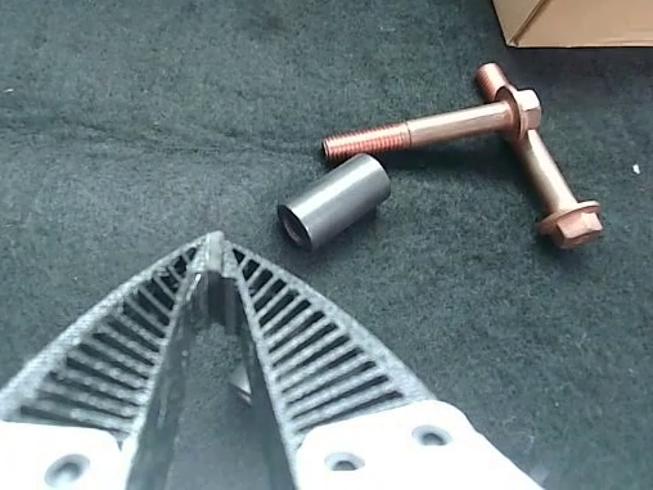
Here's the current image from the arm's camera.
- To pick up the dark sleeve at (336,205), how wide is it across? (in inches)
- ~0.7 inches
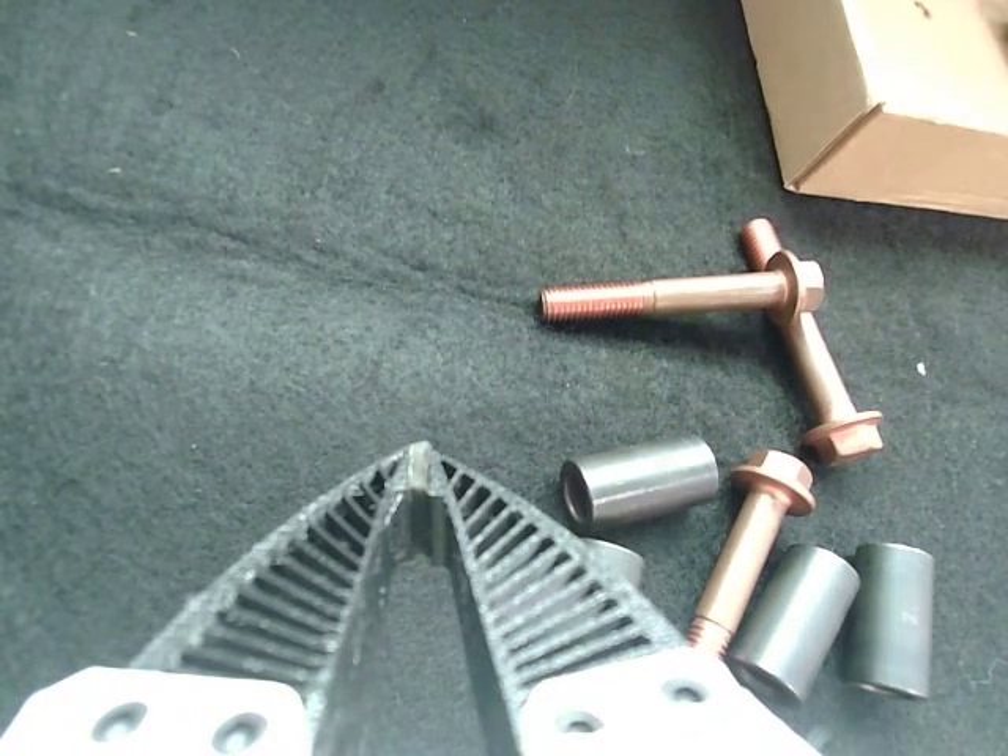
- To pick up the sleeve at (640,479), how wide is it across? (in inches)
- ~0.7 inches
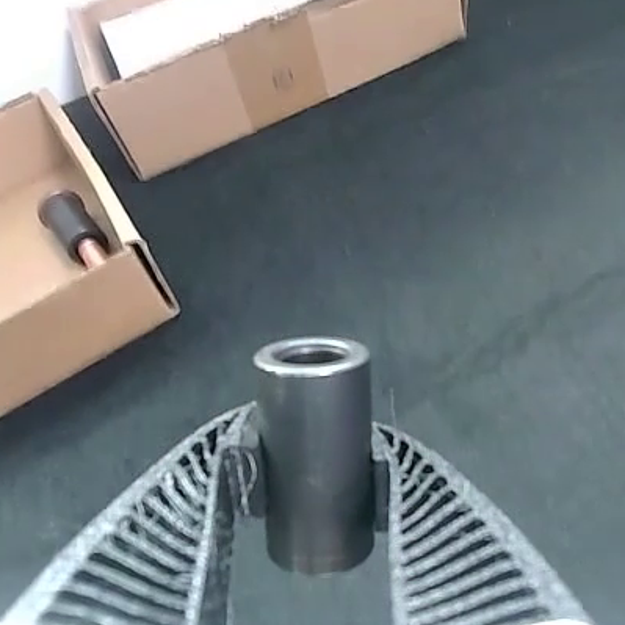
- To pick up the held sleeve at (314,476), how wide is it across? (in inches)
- ~0.7 inches
